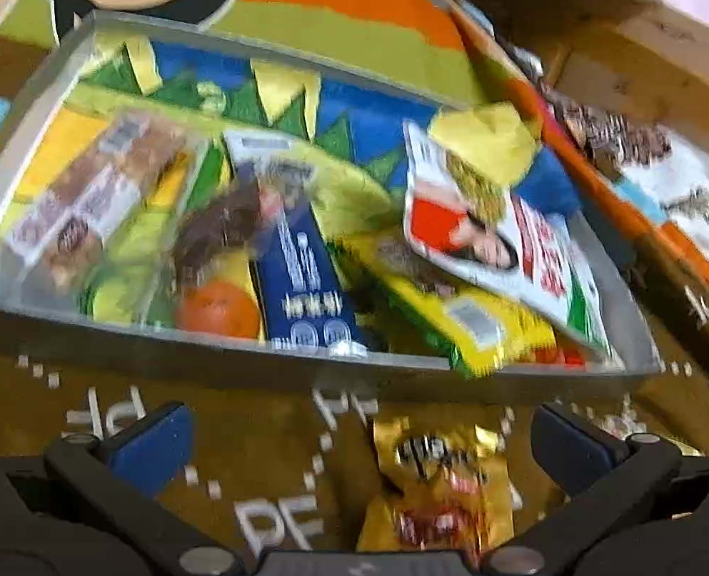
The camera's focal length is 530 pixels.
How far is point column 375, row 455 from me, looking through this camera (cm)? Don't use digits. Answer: twenty centimetres
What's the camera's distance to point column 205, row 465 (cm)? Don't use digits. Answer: seventeen centimetres
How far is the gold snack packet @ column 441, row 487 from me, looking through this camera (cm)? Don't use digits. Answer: eighteen centimetres
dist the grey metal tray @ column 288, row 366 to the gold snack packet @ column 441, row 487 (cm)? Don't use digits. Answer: seven centimetres
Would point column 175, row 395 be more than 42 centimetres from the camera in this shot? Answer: no
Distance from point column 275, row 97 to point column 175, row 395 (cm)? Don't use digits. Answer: twenty-four centimetres
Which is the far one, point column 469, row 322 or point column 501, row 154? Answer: point column 501, row 154
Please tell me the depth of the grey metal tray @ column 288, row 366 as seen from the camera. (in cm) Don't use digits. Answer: nineteen centimetres
